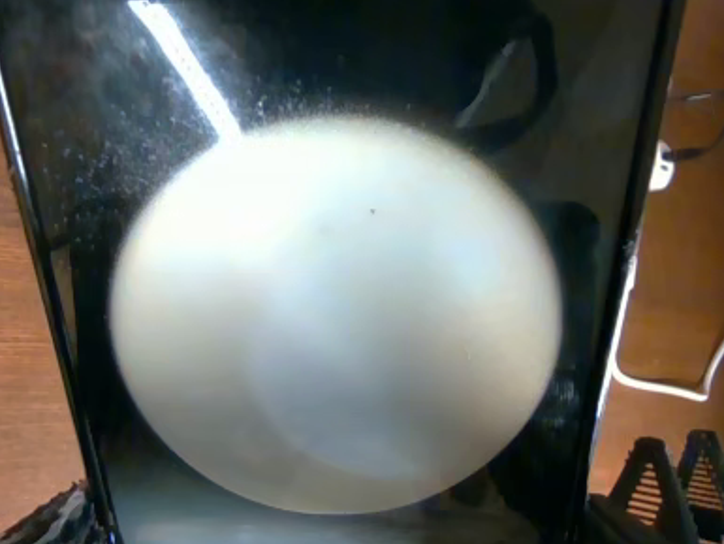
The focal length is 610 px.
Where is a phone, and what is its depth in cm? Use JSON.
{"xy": [147, 59], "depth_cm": 6.7}
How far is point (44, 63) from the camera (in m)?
0.07
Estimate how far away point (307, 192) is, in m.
0.07
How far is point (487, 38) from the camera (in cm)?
6.7
